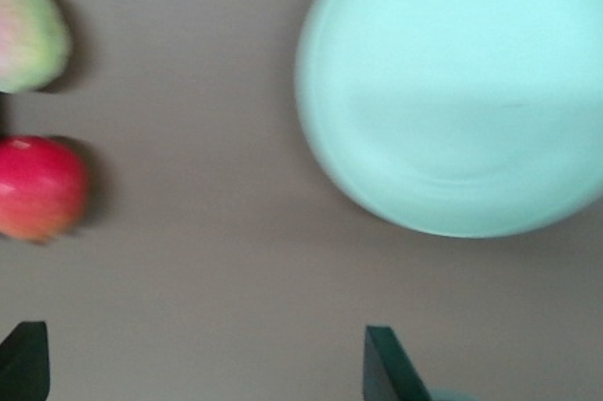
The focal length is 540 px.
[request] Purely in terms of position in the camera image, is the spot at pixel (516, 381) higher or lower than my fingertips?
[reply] lower
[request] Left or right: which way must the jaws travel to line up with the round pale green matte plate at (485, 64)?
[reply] right
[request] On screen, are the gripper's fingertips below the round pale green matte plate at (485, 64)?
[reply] yes
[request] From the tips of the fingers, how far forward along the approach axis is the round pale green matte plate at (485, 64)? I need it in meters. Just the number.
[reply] 0.211
